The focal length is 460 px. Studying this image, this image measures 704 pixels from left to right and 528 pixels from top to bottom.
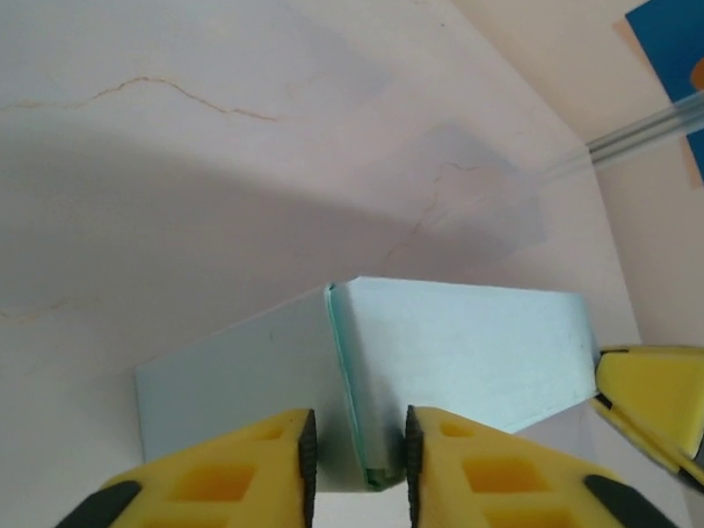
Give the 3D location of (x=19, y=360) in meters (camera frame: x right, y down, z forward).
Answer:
(-0.099, 0.029, 0.134)

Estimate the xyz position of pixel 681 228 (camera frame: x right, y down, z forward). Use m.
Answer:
(0.516, -0.056, 0.705)

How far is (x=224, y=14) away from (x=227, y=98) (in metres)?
0.052

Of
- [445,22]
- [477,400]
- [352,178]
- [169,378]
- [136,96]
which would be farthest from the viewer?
[445,22]

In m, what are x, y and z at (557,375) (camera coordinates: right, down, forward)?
(0.072, 0.039, 0.158)

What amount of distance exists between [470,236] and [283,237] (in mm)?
190

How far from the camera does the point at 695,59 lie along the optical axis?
624 mm

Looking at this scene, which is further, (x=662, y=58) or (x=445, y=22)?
(x=662, y=58)

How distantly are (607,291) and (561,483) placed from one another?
61.6cm

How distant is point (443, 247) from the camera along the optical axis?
0.329 metres

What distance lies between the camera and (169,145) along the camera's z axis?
0.629 feet

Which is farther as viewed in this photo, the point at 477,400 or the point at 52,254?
the point at 52,254

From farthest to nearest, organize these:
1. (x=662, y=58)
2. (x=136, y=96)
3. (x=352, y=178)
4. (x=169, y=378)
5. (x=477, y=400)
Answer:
(x=662, y=58)
(x=352, y=178)
(x=136, y=96)
(x=169, y=378)
(x=477, y=400)

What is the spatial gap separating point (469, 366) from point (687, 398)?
0.097m

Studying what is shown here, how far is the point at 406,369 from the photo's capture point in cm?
10.3

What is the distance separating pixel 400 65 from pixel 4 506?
0.354m

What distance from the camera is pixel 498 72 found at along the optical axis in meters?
0.533

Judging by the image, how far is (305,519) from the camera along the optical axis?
0.080 metres

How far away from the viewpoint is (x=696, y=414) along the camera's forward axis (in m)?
0.156

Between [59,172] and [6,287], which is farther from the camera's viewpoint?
[59,172]

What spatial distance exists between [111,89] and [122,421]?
0.416ft

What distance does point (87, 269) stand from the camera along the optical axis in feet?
0.509

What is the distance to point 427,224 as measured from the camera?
32.2 centimetres
